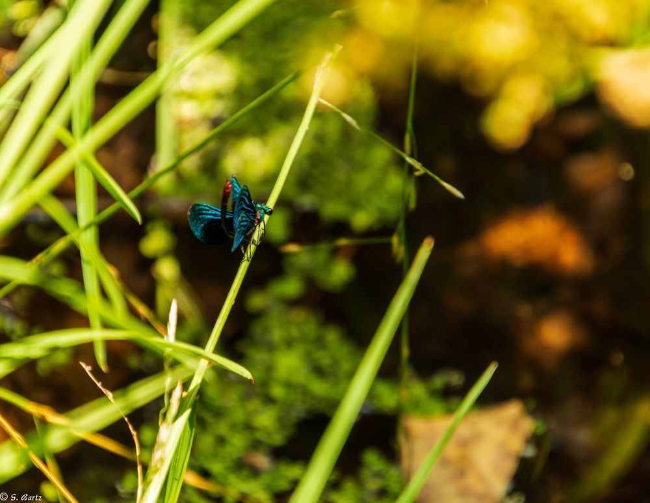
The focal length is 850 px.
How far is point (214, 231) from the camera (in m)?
0.418
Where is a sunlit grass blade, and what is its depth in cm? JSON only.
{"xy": [246, 264], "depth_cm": 35.3}
